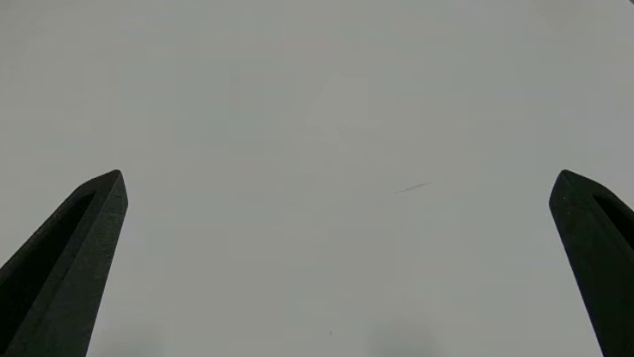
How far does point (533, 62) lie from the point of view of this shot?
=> Depth: 0.394 metres.
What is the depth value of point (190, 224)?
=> The depth is 0.268 metres.
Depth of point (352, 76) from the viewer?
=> Looks like 0.371 metres.
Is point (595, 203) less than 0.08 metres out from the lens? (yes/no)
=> no
